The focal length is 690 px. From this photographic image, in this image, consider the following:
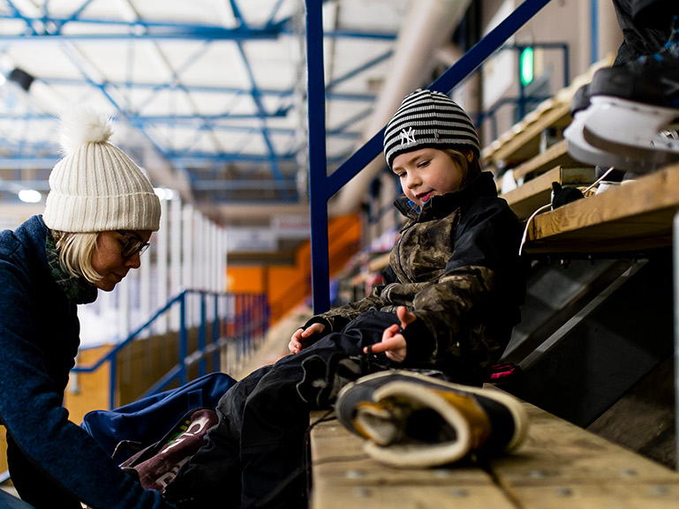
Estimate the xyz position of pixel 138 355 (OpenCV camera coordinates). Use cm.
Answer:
(-215, 108, 717)

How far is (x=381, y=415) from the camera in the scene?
84 cm

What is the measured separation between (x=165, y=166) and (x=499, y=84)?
6800 millimetres

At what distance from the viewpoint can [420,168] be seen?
1.48 m

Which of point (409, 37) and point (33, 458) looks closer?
point (33, 458)

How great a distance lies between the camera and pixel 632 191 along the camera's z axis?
0.83 meters

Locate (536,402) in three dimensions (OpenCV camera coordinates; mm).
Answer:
(470, 358, 1733)

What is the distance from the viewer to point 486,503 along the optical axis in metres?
0.69

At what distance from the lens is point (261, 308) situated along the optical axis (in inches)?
545

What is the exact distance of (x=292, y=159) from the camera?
16.7 metres

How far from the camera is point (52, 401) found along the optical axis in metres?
1.14

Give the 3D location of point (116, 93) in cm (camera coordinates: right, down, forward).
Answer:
(-367, -265, 1099)

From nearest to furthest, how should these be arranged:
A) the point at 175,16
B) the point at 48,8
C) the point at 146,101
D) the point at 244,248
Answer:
the point at 48,8
the point at 175,16
the point at 146,101
the point at 244,248

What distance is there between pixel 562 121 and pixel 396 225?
788 cm

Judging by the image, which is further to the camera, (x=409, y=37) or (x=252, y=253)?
(x=252, y=253)

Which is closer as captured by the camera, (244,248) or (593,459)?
(593,459)

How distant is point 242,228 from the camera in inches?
767

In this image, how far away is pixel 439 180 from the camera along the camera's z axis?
4.79ft

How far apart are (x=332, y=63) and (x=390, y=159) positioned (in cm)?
825

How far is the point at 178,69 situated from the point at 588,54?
22.1 feet

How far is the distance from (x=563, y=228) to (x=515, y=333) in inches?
40.8

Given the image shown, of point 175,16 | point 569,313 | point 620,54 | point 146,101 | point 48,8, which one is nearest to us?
point 620,54

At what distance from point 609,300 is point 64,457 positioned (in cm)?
129
